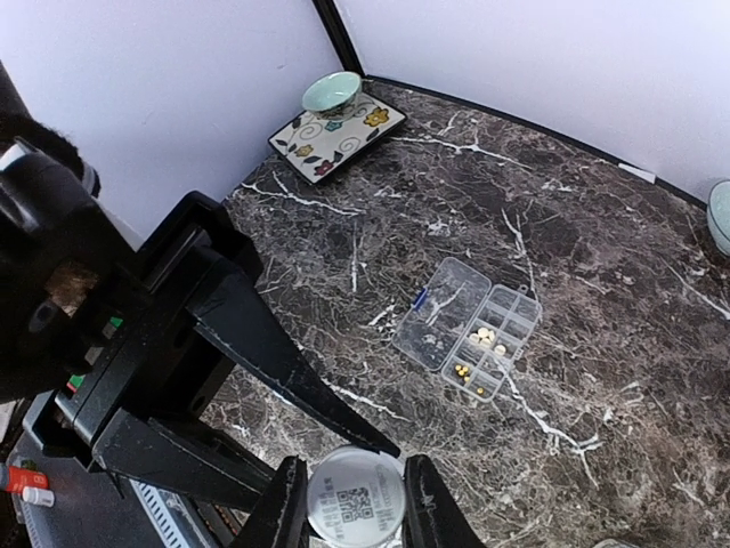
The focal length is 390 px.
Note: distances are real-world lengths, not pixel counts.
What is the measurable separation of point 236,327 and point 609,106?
57.4 cm

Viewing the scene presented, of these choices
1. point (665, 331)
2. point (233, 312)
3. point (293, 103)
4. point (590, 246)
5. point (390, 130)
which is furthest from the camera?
point (293, 103)

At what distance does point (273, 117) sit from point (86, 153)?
382 mm

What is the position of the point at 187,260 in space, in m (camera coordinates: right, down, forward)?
(-0.051, -0.004, 0.112)

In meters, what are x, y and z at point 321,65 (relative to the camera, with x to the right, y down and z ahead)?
(-0.072, -0.455, 0.767)

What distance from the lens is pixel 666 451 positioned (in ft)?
0.942

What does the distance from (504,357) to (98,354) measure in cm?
39.4

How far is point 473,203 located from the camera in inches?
20.59

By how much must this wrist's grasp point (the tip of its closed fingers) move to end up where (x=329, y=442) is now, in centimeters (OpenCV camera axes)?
(-3.0, 14.2, 33.3)

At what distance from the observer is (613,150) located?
1.608 ft

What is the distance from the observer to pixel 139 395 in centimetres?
10.1

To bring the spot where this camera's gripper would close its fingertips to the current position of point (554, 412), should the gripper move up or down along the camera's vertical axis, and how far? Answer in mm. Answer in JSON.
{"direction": "down", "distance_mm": 93}

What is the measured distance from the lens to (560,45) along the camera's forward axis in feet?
1.389

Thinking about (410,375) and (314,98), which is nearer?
(410,375)

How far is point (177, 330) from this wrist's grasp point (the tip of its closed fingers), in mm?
65

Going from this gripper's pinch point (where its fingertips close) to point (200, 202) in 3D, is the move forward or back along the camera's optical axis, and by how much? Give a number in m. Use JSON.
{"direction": "forward", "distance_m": 0.027}

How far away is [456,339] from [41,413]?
16.17 inches

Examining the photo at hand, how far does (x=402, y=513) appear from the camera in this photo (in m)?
0.067

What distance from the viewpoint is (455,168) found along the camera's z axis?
566mm

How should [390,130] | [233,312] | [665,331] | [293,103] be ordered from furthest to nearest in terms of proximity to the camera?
[293,103], [390,130], [665,331], [233,312]

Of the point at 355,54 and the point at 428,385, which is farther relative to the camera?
the point at 355,54

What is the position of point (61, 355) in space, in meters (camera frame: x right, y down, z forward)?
(-0.053, 0.015, 0.056)

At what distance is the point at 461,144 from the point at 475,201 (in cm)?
12.2

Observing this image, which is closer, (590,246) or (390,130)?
(590,246)

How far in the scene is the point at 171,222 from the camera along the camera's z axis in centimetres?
11.8

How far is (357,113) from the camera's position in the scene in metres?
0.697

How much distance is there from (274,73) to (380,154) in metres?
0.298
